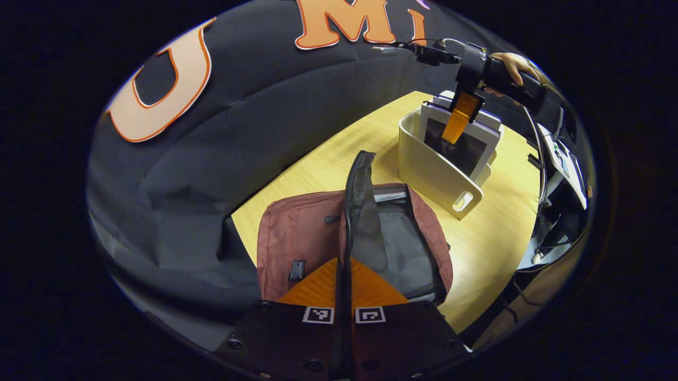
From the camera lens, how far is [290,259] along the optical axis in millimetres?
266

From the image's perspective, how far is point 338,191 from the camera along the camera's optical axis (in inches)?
13.43

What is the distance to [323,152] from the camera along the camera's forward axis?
574mm

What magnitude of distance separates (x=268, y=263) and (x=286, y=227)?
8.5 cm

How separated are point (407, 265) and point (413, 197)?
0.151m

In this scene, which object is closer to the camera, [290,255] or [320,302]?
[320,302]

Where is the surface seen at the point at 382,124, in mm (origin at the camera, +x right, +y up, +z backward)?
(180, 317, -618)

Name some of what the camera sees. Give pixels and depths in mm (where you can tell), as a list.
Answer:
- white bookshelf (431,169): 320 mm
- maroon schoolbag (306,238): 288 mm
- wooden table (493,248)

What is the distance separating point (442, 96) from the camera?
0.890ft

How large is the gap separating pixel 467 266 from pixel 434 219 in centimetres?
18.2

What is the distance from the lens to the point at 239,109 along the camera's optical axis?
26.3 centimetres

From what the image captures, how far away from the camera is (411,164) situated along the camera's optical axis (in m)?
0.368

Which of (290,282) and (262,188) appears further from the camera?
(262,188)

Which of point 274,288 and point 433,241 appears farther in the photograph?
point 433,241

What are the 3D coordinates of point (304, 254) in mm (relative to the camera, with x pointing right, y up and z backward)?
(-58, -120, -271)

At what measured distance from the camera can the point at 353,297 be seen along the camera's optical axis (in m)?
0.083

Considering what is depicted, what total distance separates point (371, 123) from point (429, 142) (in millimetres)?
379

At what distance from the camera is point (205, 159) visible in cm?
28.8
